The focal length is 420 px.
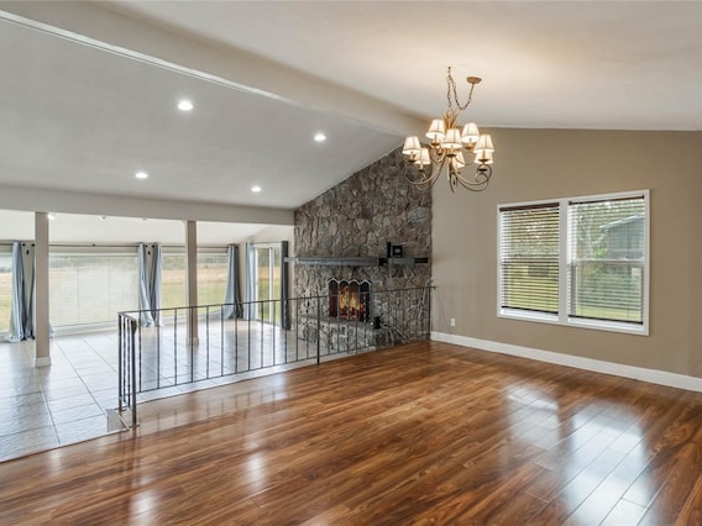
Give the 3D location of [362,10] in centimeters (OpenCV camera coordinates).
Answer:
(7, -156, 258)

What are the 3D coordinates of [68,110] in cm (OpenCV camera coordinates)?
(-306, -165, 451)

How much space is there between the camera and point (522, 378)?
4.64m

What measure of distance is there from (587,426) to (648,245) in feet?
7.61

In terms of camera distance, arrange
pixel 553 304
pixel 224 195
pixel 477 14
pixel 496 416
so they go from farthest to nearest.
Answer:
pixel 224 195
pixel 553 304
pixel 496 416
pixel 477 14

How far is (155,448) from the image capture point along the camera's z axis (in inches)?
117

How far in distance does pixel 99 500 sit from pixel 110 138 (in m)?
4.42

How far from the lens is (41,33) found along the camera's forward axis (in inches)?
134

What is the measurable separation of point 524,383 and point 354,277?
424cm

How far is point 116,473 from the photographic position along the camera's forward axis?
2.63 metres

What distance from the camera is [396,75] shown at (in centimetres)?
390

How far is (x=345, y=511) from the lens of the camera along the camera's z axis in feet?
7.39

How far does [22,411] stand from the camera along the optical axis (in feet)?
15.2

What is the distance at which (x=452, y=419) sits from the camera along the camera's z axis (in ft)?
11.5

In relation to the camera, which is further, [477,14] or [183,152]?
[183,152]

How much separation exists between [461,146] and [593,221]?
256cm

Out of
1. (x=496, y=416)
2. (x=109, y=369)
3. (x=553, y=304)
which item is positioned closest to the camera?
(x=496, y=416)

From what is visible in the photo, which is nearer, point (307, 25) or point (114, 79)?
point (307, 25)

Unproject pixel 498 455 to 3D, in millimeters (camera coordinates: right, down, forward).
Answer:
(1018, 1325, 2883)

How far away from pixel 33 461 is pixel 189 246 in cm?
593

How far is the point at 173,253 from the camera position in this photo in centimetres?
1114

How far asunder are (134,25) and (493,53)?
9.35 feet
